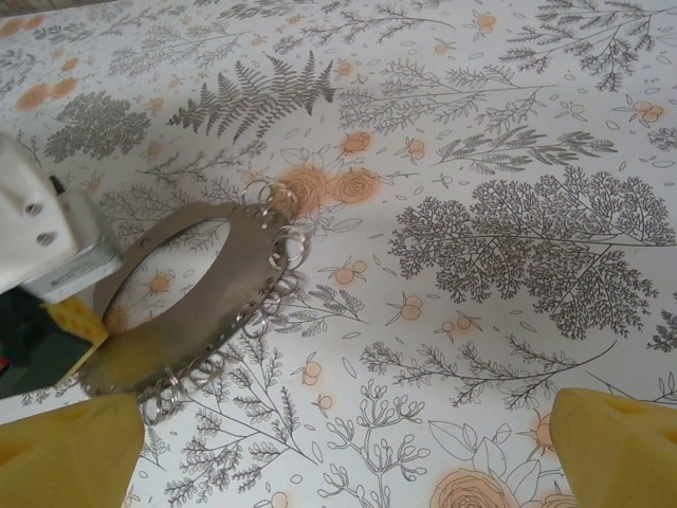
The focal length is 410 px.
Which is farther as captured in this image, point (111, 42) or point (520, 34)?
point (111, 42)

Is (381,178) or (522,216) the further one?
(381,178)

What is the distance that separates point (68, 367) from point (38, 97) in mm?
359

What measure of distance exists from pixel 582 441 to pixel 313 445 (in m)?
0.169

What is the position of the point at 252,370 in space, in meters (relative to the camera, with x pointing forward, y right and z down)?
(0.251, -0.054, 0.071)

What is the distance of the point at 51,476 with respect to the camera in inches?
2.63

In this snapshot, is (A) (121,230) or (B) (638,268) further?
(A) (121,230)

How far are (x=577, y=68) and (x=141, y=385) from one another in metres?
0.366

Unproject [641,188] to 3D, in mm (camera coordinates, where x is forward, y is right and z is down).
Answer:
(239, 176, -38)

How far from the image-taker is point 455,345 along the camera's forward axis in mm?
228

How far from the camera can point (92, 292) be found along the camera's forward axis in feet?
1.015

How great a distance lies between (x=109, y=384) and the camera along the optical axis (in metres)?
0.270

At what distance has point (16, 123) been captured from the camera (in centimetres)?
43.7

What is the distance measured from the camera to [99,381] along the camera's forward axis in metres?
0.274

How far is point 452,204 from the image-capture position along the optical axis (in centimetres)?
26.6

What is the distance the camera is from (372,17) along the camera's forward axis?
0.365 meters

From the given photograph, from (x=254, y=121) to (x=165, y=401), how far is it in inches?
8.86

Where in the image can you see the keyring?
[212, 318]
